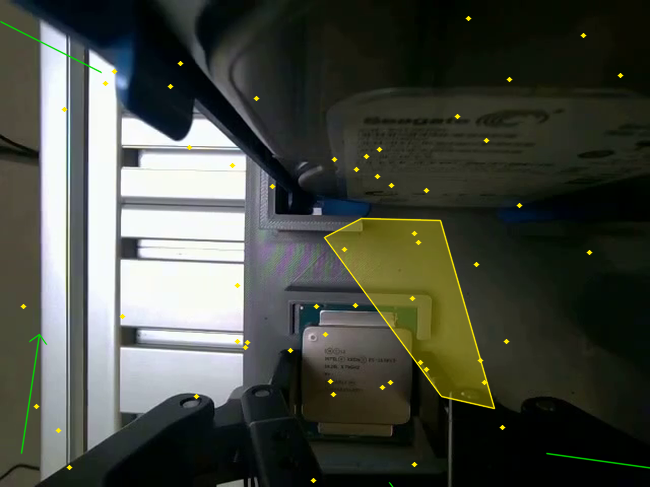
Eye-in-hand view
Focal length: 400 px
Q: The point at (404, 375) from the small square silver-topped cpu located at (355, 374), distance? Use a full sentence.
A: The straight-line distance between the point at (404, 375) and the small square silver-topped cpu located at (355, 374) is 18 mm.
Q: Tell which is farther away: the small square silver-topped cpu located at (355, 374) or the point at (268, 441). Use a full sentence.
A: Of the small square silver-topped cpu located at (355, 374) and the point at (268, 441), the one sitting further away is the small square silver-topped cpu located at (355, 374).
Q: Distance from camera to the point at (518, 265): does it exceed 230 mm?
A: no
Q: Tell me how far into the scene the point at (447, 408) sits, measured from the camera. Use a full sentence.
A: Seen from the camera, the point at (447, 408) lies at a depth of 107 mm.
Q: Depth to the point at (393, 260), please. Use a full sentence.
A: The point at (393, 260) appears at a camera distance of 160 mm.
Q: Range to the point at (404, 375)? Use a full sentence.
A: The camera's distance to the point at (404, 375) comes out to 145 mm.
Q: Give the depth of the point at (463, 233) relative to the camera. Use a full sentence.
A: From where the picture was taken, the point at (463, 233) is about 158 mm away.
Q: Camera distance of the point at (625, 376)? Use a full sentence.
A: The distance between the lens and the point at (625, 376) is 157 mm.
